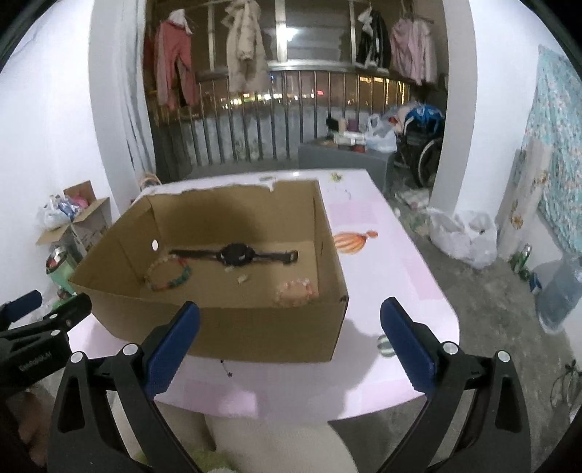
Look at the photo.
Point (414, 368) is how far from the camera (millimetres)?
approx. 66 mm
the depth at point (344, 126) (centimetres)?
approx. 130.1 cm
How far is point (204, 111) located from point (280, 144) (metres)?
approx. 0.912 m
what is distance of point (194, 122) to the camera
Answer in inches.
approx. 79.7 in
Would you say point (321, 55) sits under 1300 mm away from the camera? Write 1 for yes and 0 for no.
0
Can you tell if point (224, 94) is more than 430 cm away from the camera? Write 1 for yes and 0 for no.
0
